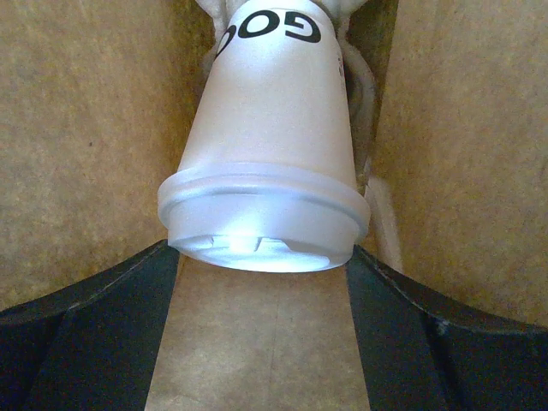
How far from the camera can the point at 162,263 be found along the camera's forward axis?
0.419 feet

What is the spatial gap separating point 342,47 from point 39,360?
194 millimetres

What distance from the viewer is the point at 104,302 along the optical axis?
3.35 inches

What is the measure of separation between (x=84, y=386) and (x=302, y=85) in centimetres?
12.3

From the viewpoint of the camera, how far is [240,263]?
0.144 meters

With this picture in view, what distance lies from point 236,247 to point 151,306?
36 mm

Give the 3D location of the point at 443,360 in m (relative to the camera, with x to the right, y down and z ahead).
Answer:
(0.032, 0.028, 0.062)

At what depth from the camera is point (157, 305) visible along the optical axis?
0.400 ft

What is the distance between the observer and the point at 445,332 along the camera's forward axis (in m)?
0.062

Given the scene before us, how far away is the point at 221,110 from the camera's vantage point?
5.27 inches

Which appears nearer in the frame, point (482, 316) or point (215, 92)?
point (482, 316)

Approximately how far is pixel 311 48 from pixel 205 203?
0.300 ft

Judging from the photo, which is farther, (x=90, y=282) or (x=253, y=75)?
(x=253, y=75)

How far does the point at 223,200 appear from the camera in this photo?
0.107 metres

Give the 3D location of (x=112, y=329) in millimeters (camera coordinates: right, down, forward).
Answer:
(-43, 32, 90)

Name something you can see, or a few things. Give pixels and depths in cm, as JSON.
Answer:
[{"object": "takeout coffee", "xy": [270, 128], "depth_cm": 12.1}]

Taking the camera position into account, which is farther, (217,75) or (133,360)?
(217,75)

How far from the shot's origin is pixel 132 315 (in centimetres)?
10.2
